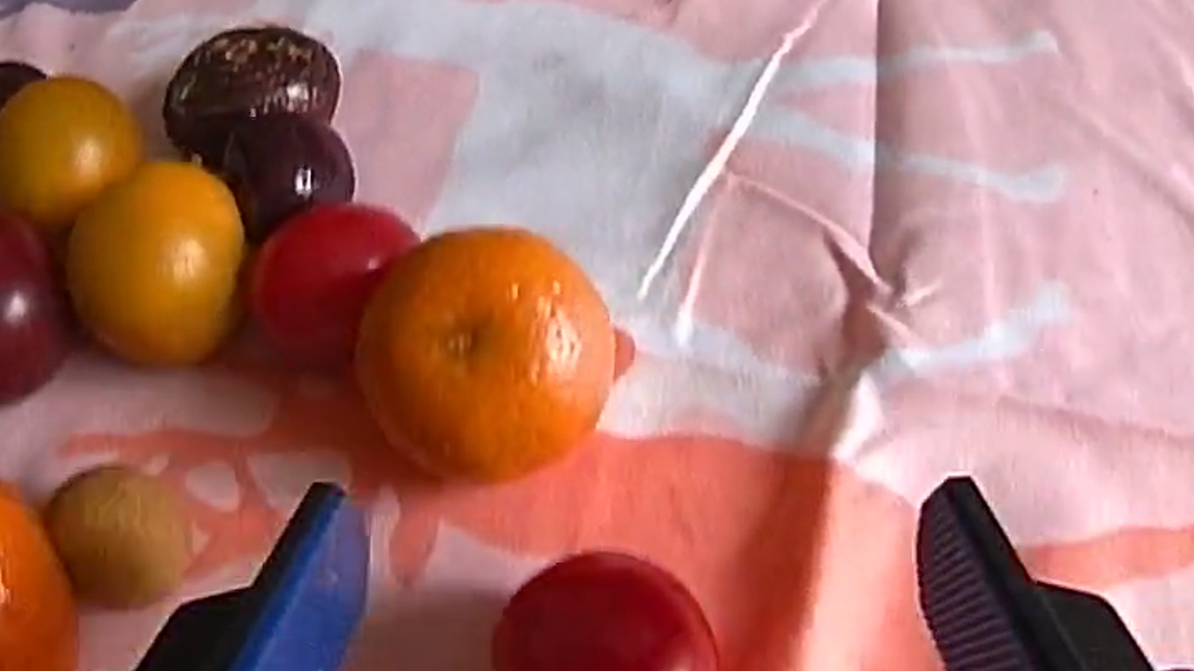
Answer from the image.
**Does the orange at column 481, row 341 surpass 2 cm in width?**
Yes.

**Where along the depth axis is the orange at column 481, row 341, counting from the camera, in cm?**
It's roughly 14.8 cm from the lens.

